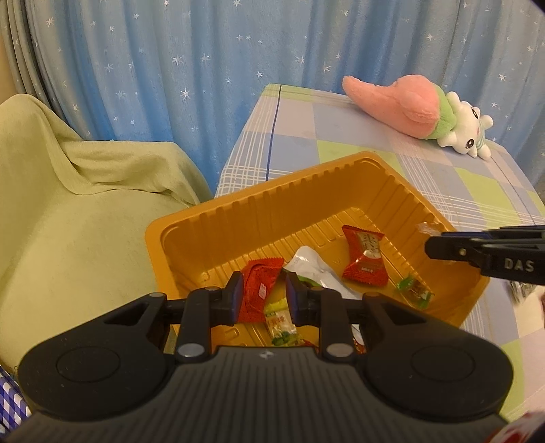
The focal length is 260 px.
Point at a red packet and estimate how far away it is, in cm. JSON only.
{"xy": [255, 290], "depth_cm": 21.0}
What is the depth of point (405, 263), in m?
0.264
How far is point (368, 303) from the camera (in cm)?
8.7
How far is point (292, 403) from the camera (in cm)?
4.3
